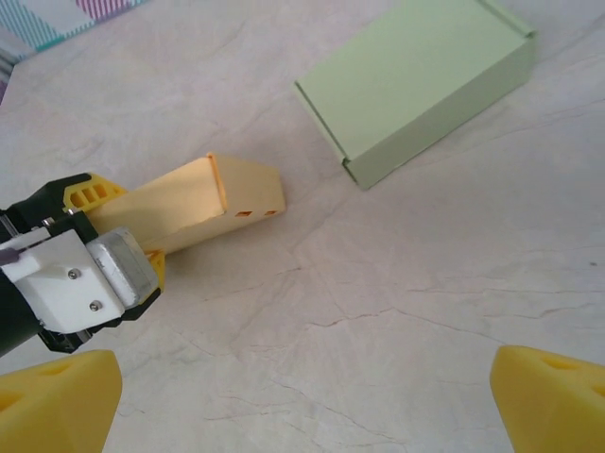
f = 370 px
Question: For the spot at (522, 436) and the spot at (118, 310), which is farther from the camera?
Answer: The spot at (118, 310)

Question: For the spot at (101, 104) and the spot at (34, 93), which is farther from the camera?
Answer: The spot at (34, 93)

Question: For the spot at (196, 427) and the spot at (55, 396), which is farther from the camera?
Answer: The spot at (196, 427)

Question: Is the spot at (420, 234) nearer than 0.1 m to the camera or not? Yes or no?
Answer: No

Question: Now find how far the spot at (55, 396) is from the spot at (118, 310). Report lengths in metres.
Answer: 0.134 m

